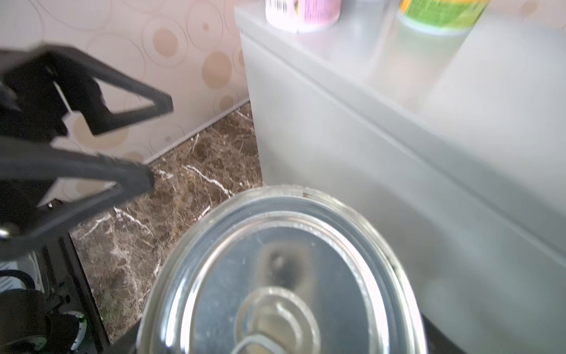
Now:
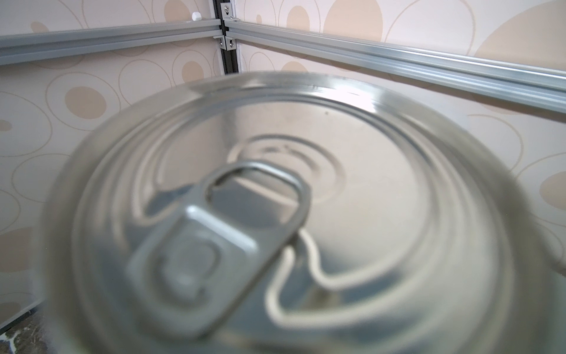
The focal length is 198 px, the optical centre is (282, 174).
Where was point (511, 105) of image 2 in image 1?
out of view
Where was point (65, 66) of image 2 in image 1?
out of view
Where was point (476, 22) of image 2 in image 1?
out of view
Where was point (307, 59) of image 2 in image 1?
out of view
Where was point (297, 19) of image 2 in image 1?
out of view
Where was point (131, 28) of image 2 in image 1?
out of view
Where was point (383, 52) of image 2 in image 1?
out of view
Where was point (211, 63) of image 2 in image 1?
out of view
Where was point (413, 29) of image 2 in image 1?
out of view
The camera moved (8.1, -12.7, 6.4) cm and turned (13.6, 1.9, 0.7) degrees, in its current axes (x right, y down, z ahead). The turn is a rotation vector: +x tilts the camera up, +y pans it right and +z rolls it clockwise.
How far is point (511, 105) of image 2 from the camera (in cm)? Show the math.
In image 1: out of view, so can't triangulate
Depth by eye ~ 24.1 cm
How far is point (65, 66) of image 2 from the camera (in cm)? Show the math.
In image 1: out of view, so can't triangulate
Depth by eye ~ 34.6 cm
